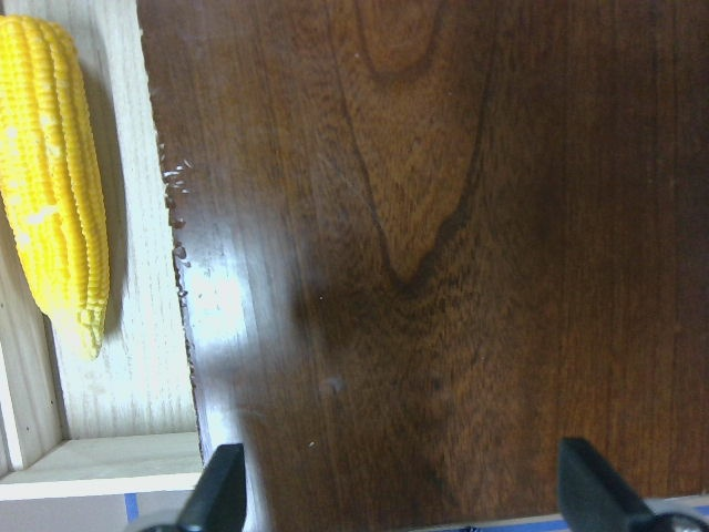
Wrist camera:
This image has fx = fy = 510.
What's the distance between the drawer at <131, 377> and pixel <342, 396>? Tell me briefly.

The distance of the drawer at <131, 377> from pixel <342, 396> is about 15.3 cm.

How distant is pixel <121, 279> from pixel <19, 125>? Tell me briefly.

Measured point to point, pixel <19, 125> and pixel <121, 279> are 9.7 cm apart.

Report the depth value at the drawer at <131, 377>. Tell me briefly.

The distance between the lens and the drawer at <131, 377> is 31.0 cm.

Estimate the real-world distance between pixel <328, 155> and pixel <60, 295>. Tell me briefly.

The real-world distance between pixel <328, 155> and pixel <60, 295> is approximately 16.1 cm.

